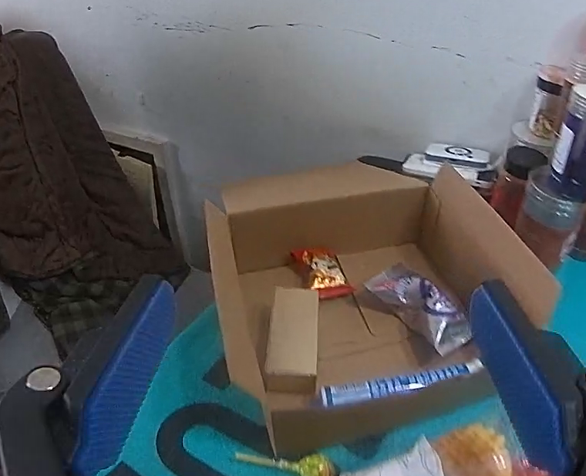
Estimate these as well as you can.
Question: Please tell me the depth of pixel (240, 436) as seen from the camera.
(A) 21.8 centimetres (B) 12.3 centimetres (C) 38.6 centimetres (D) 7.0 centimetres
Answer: C

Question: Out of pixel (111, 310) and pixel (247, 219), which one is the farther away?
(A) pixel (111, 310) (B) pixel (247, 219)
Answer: A

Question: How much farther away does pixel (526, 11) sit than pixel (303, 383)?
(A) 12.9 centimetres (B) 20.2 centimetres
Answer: A

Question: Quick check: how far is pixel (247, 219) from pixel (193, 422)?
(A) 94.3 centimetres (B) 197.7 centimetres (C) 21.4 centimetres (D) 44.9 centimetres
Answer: C

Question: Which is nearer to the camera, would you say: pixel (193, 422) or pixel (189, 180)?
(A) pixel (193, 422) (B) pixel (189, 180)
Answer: A

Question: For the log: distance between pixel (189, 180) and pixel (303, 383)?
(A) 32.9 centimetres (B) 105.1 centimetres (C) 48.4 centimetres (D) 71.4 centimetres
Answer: D

